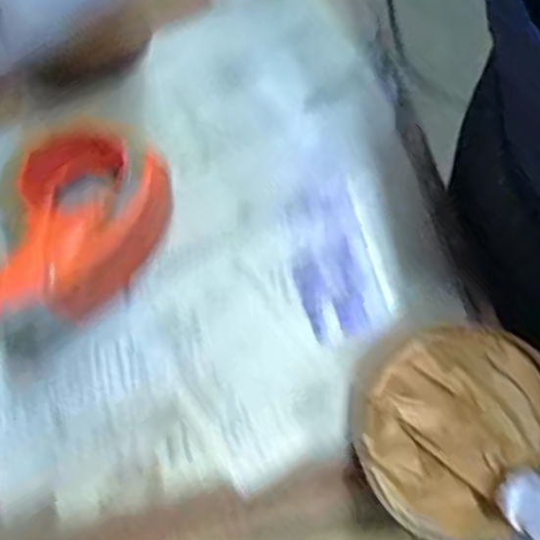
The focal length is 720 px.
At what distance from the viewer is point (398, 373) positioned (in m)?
0.36

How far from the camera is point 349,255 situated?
53.8 cm

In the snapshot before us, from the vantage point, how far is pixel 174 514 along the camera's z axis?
48.3cm

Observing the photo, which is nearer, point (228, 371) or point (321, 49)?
point (228, 371)

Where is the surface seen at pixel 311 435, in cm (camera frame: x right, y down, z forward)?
(2.8, 10.8, 49.1)

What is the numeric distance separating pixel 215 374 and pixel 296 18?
1.062 ft

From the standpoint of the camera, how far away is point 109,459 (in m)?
0.51

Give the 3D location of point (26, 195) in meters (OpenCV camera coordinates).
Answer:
(-0.174, -0.054, 0.537)

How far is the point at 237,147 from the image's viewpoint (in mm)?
581

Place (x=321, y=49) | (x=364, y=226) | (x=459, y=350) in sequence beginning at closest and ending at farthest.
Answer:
(x=459, y=350), (x=364, y=226), (x=321, y=49)

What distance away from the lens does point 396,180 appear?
0.55 m

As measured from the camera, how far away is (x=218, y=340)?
1.741ft

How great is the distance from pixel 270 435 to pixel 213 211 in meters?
0.17

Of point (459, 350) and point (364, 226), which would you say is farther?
point (364, 226)

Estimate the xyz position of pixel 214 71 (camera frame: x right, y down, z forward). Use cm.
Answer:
(-4.8, -16.9, 61.2)

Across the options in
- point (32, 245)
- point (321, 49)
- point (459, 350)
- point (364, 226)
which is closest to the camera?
point (459, 350)

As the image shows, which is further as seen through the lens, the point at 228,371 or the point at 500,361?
the point at 228,371

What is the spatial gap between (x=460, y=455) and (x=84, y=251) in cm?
28.2

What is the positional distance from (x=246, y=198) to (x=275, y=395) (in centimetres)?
15.3

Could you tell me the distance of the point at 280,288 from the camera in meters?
0.54

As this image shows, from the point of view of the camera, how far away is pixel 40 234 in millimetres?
492

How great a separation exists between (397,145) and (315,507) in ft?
0.90

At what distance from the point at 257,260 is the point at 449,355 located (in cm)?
21.1
